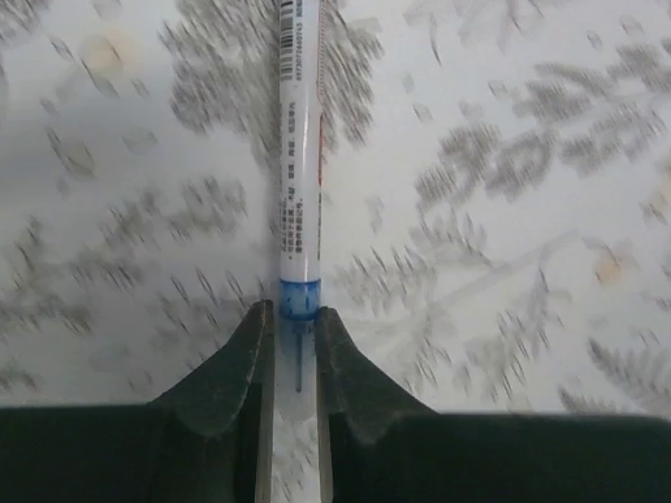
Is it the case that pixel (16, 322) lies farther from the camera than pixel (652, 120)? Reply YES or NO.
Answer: NO
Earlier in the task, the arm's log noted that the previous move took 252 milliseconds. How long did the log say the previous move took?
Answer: The log said the previous move took 252 milliseconds.
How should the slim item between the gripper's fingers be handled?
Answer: Hold it gently but firmly around its barrel, without squeezing too hard.
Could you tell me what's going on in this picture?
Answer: A dark two-fingered gripper is positioned around the blue-banded end of a slim white pen-like object, above a pale surface with a grey leafy pattern.
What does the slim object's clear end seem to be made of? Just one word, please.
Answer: Plastic
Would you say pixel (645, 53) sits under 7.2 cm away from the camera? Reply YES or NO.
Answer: NO
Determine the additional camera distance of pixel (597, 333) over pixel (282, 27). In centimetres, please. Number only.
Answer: 5.0
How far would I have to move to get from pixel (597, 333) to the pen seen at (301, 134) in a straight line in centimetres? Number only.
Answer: 12.5
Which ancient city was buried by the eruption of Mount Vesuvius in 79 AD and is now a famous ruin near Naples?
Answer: Pompeii
